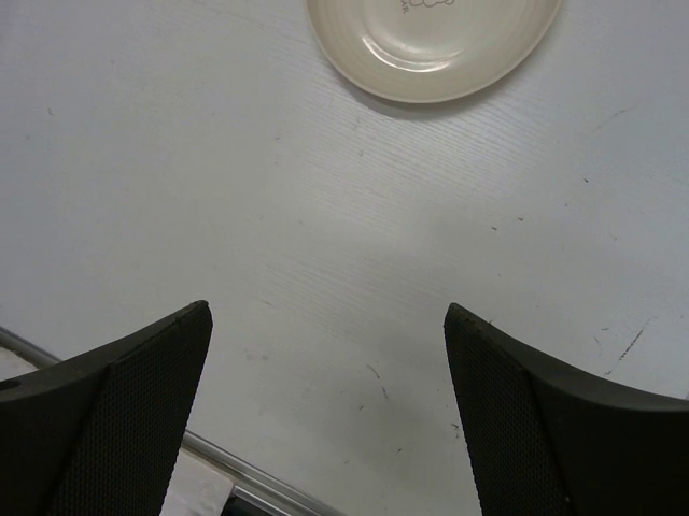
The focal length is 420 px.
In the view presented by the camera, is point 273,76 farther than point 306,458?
No

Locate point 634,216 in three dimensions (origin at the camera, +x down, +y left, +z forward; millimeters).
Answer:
(-38, -227, 327)

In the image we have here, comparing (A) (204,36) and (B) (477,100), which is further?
(A) (204,36)

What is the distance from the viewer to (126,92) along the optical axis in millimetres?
400

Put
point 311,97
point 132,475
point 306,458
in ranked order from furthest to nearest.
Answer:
1. point 306,458
2. point 311,97
3. point 132,475

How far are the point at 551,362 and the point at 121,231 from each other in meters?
0.42

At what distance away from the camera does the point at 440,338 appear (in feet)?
1.20

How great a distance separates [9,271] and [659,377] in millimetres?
627

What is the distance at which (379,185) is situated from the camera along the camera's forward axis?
36.2 cm

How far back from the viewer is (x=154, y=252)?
41.0cm

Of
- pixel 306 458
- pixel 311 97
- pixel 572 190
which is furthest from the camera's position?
pixel 306 458

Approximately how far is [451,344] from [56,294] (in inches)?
17.71

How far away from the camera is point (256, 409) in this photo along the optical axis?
40.5 cm

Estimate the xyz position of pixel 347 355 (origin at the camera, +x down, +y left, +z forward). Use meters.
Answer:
(0.082, -0.002, 0.383)

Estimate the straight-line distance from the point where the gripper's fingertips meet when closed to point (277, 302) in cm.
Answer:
24.9

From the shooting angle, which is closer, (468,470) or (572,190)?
(572,190)

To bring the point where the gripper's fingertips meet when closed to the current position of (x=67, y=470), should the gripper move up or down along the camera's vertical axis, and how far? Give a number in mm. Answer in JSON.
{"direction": "down", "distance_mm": 19}

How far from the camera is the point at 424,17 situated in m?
0.34

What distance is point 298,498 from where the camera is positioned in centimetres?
40.6

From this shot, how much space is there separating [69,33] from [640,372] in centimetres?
59.8

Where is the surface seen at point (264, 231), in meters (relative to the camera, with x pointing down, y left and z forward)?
(-0.030, 0.074, 0.386)

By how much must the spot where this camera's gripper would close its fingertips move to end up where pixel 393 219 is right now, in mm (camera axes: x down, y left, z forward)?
(-55, -48, 214)

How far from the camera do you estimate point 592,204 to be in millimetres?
332

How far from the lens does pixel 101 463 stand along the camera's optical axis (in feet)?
0.27

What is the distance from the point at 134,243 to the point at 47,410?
38.4cm

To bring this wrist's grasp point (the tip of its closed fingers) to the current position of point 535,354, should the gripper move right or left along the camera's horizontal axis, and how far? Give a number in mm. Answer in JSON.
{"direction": "right", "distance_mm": 50}

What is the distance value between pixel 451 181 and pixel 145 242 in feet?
0.96
